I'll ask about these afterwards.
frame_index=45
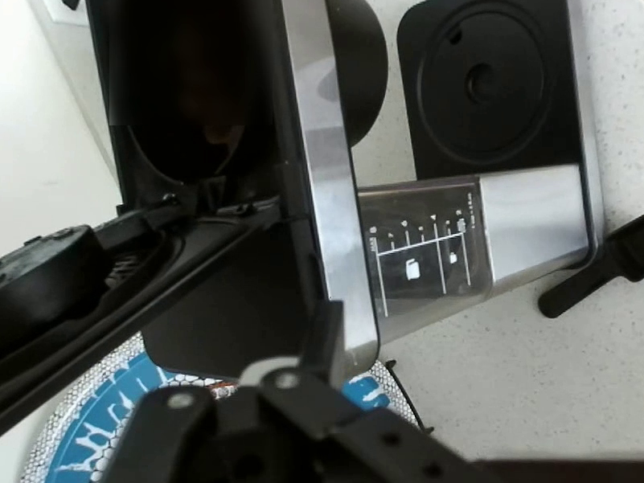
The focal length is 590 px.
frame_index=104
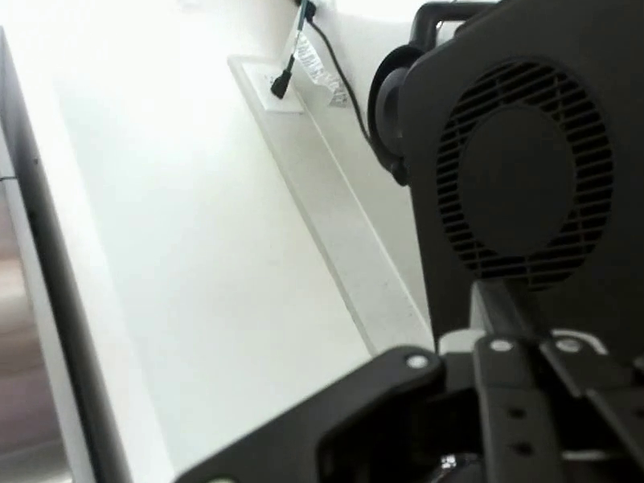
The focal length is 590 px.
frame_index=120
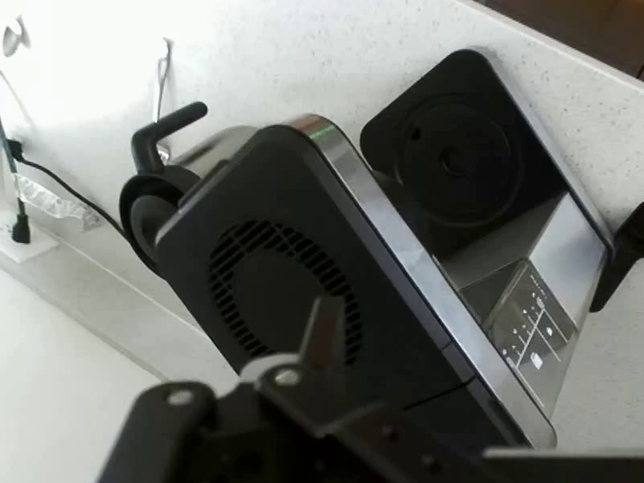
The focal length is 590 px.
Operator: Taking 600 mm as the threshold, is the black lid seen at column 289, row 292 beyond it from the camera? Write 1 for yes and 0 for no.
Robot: 0
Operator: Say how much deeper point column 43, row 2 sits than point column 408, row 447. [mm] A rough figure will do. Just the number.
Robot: 777
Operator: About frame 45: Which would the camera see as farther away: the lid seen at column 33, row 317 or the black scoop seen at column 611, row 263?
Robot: black scoop
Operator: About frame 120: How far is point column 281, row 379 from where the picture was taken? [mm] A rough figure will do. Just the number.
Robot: 115
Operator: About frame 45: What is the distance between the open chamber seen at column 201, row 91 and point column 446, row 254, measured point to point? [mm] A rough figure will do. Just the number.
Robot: 158
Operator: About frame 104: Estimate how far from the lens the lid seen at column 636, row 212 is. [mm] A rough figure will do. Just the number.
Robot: 233
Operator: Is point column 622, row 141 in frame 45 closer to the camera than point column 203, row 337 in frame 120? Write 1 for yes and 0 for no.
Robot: 1
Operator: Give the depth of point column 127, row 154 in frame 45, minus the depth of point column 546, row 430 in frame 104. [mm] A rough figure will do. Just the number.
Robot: 283
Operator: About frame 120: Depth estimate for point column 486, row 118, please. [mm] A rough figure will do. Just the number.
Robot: 562
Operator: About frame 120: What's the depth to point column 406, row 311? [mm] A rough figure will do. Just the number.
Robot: 315
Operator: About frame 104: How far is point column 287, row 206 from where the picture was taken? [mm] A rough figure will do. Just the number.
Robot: 959
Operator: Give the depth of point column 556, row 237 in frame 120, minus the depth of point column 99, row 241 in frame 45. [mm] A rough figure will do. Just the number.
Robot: 215
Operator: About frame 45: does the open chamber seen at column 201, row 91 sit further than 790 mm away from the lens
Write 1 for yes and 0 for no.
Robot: 0
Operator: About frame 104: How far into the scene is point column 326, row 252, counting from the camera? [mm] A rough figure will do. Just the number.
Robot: 930
